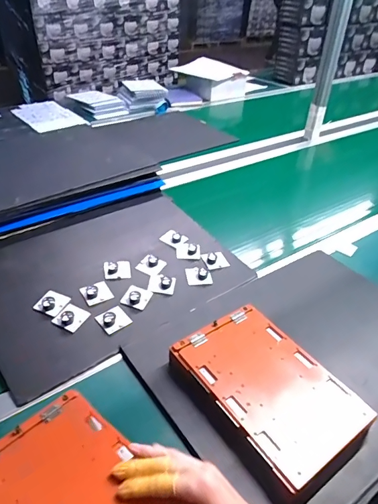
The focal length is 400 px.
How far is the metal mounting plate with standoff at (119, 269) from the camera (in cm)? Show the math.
Endpoints: (103, 270), (130, 270)
Physical size ≈ 5.4 cm
Size in pixels = 130 - 103 = 27 px
Distance = focal length × physical size / size in pixels = 400 × 5.4 / 27 = 80.0 cm
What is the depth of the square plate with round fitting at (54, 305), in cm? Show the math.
Endpoints: (32, 308), (70, 298)
Physical size ≈ 6.9 cm
Size in pixels = √((70 - 32)² + (308 - 298)²) = 39 px
Distance = focal length × physical size / size in pixels = 400 × 6.9 / 39 = 70.8 cm
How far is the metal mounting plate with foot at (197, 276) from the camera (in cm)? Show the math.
Endpoints: (185, 276), (211, 276)
Physical size ≈ 5.2 cm
Size in pixels = 211 - 185 = 26 px
Distance = focal length × physical size / size in pixels = 400 × 5.2 / 26 = 80.0 cm
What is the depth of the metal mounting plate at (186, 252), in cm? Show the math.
Endpoints: (176, 251), (200, 251)
Physical size ≈ 5.2 cm
Size in pixels = 200 - 176 = 24 px
Distance = focal length × physical size / size in pixels = 400 × 5.2 / 24 = 86.7 cm
